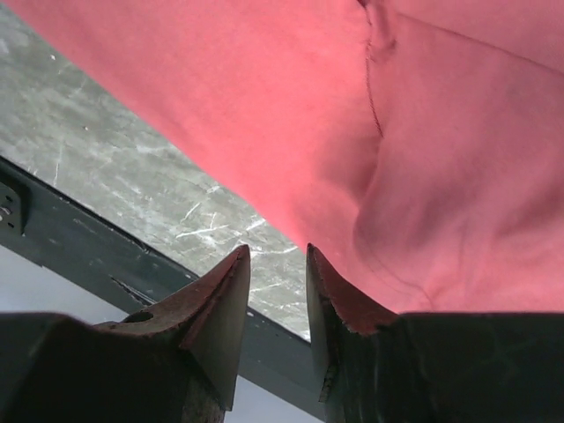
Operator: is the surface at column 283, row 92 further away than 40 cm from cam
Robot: no
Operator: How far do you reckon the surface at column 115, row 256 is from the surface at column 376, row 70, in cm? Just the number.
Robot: 26.8
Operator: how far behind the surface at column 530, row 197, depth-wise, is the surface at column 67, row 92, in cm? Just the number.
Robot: 5.2
